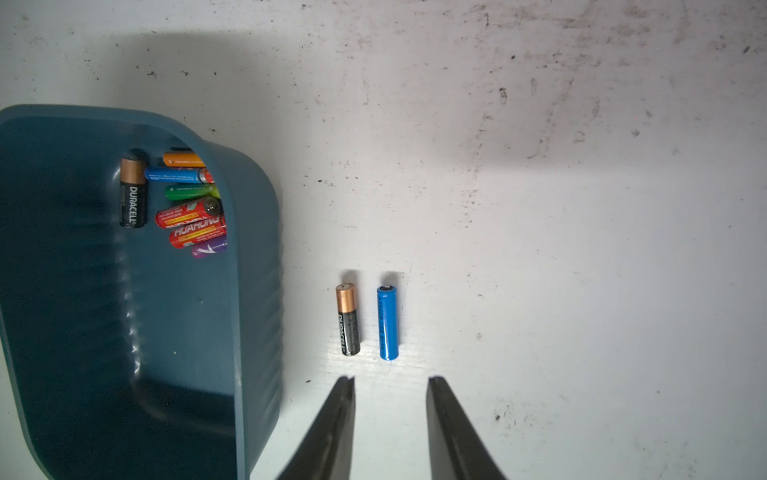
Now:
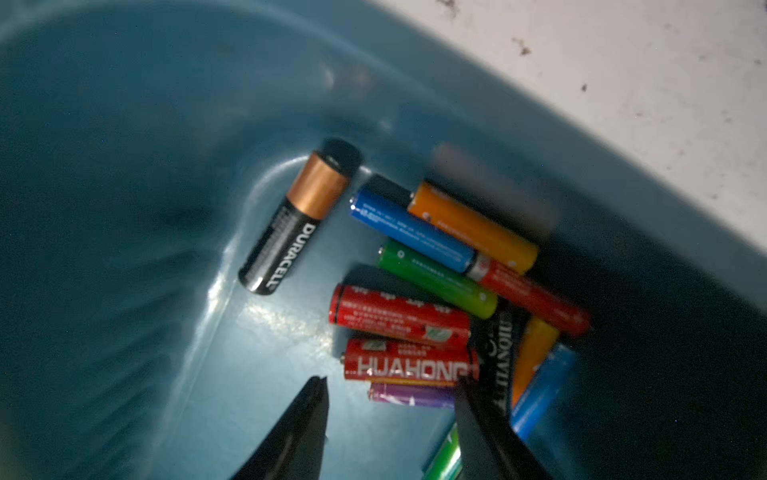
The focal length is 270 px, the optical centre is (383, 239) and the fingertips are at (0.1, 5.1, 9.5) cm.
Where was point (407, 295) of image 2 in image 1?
[182, 203]
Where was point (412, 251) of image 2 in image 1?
[177, 184]
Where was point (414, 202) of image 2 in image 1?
[165, 161]
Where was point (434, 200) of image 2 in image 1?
[170, 154]
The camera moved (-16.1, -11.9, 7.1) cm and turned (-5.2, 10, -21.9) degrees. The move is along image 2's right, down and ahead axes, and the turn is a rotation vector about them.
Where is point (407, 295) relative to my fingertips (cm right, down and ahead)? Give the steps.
Same point in image 1: (182, 203)
Lens distortion: small
Without the rotation = (182, 203) rotated by (5.2, -10, 21.9) degrees = (130, 73)
Disparity in x = 130 − 407 = -277 px
Pixels from centre = 130 − 383 = -253 px
Depth = (focal length × move right − pixels from centre × move ahead) ÷ disparity = (270 × (-16.1) − (-253) × 7.1) ÷ (-277) = (-4347 − (-1796.3)) ÷ (-277) = -2550.7 ÷ (-277) = 9.2 cm
Right of the camera = (x − centre x) × depth ÷ focal length = (407 − 383) × 9.2 ÷ 270 = 0.8 cm
Down from the camera = (y − centre y) × depth ÷ focal length = (295 − 239) × 9.2 ÷ 270 = 1.9 cm
Offset = (right, down, depth) − fingertips = (0.8, 1.9, 9.2) − (0.1, 5.1, 9.5) = (0.7, -3.2, -0.3) cm
Would closing now pinch that exact spot? no
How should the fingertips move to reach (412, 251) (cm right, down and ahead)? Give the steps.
Same point in image 1: (177, 184)
Lens distortion: small
Without the rotation = (177, 184) rotated by (5.2, -10, 21.9) degrees = (131, 48)
Disparity in x = 131 − 412 = -281 px
Pixels from centre = 131 − 383 = -252 px
Depth = (focal length × move right − pixels from centre × move ahead) ÷ disparity = (270 × (-16.1) − (-252) × 7.1) ÷ (-281) = (-4347 − (-1789.2)) ÷ (-281) = -2557.8 ÷ (-281) = 9.1 cm
Right of the camera = (x − centre x) × depth ÷ focal length = (412 − 383) × 9.1 ÷ 270 = 1.0 cm
Down from the camera = (y − centre y) × depth ÷ focal length = (251 − 239) × 9.1 ÷ 270 = 0.4 cm
Offset = (right, down, depth) − fingertips = (1.0, 0.4, 9.1) − (0.1, 5.1, 9.5) = (0.9, -4.7, -0.4) cm
Would closing now pinch that exact spot? no
